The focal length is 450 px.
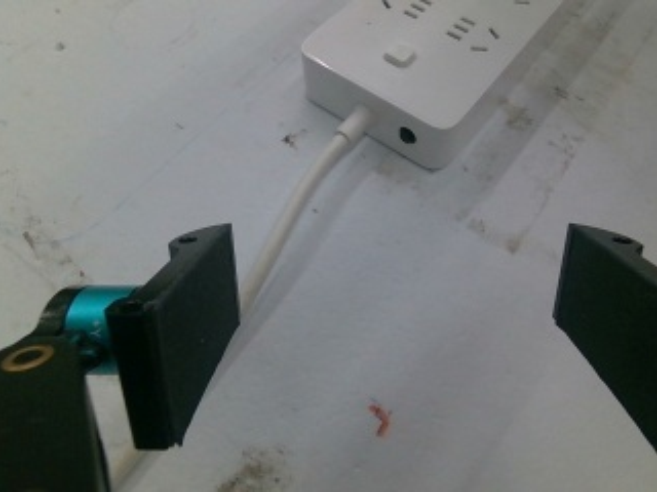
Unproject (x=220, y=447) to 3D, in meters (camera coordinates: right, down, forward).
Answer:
(-0.039, 0.074, 0.166)

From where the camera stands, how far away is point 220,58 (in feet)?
0.839

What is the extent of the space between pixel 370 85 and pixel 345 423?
0.143 metres

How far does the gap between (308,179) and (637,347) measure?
152 millimetres

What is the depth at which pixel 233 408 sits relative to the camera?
0.563ft

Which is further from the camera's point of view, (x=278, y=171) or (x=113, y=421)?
(x=278, y=171)

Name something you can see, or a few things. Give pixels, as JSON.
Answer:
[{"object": "cable", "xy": [296, 210]}]

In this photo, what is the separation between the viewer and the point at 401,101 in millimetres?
194

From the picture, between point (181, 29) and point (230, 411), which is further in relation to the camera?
point (181, 29)

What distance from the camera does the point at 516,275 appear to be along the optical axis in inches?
7.34

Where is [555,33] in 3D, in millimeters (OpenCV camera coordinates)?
(129, -121, 244)

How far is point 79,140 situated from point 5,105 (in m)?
0.053

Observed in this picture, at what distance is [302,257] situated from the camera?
19.7 cm

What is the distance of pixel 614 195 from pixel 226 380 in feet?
0.626

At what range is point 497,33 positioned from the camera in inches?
8.24

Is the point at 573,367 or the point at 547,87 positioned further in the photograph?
the point at 547,87

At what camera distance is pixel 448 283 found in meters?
0.187

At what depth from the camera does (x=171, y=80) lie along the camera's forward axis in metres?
0.251
